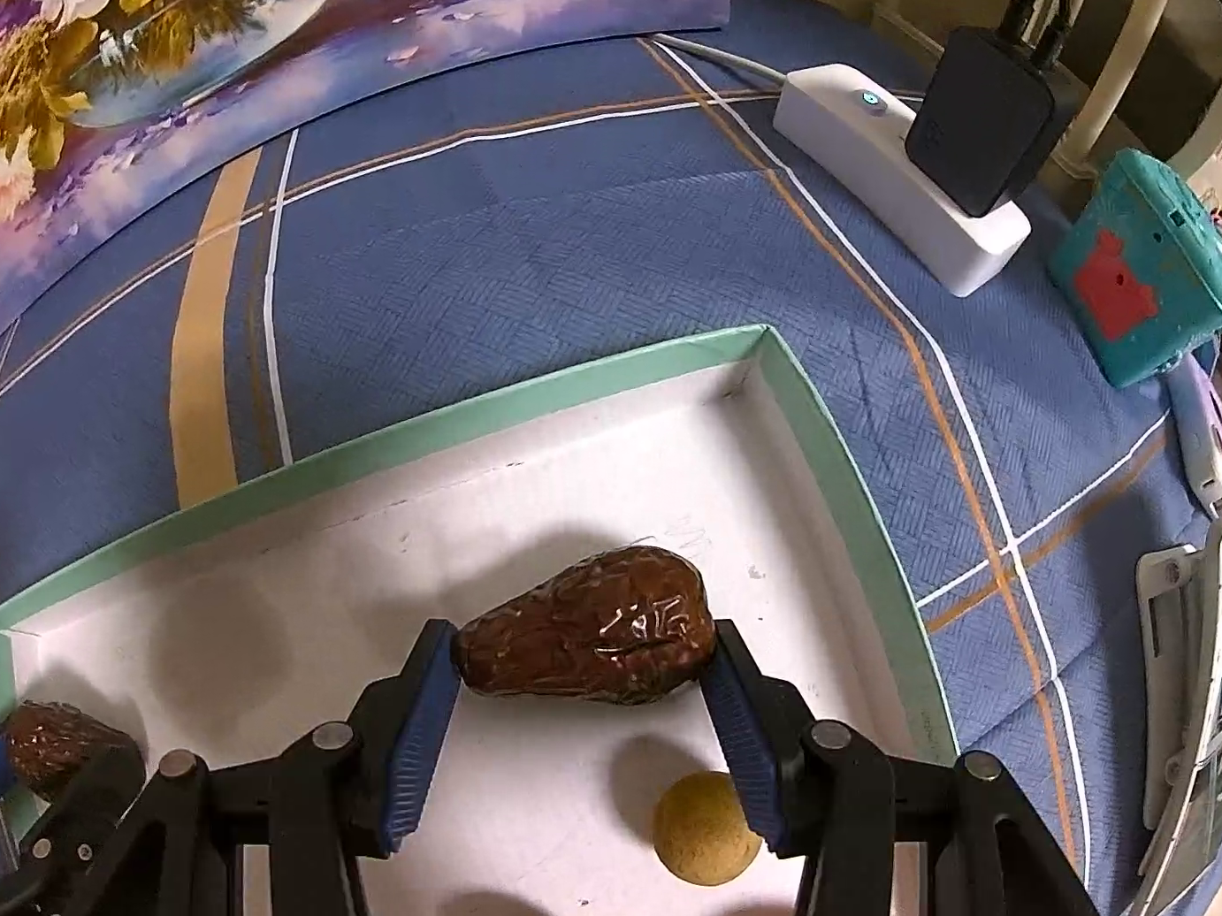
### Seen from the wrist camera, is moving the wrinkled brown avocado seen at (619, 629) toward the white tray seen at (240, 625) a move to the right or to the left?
left

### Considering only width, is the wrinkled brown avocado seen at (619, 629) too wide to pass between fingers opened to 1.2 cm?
yes

